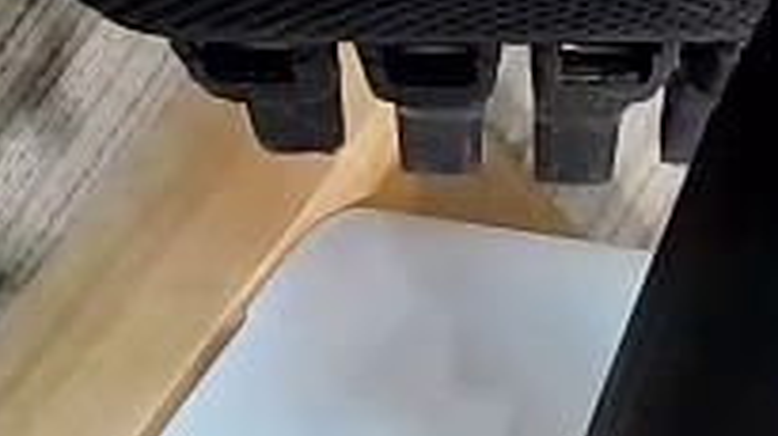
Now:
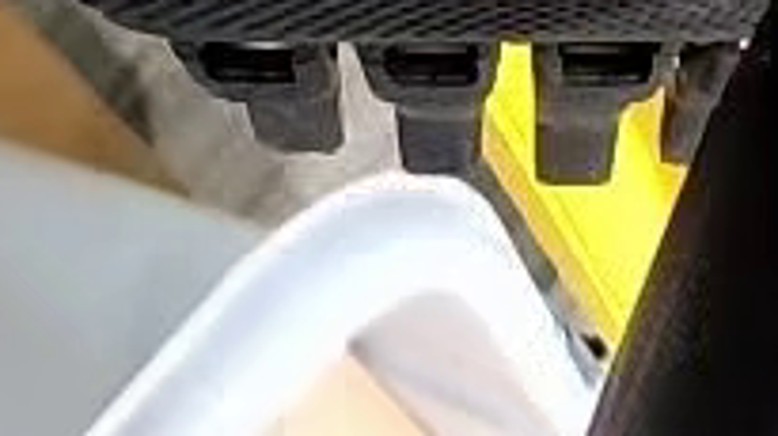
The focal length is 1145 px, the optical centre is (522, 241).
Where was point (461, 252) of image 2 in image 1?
out of view
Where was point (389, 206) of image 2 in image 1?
out of view
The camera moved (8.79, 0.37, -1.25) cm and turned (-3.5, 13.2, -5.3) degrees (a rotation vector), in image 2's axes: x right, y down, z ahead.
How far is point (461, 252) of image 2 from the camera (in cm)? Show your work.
In image 1: out of view, so can't triangulate
Estimated depth ≈ 32.5 cm
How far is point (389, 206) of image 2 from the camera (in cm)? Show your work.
In image 1: out of view, so can't triangulate
Estimated depth ≈ 30.2 cm
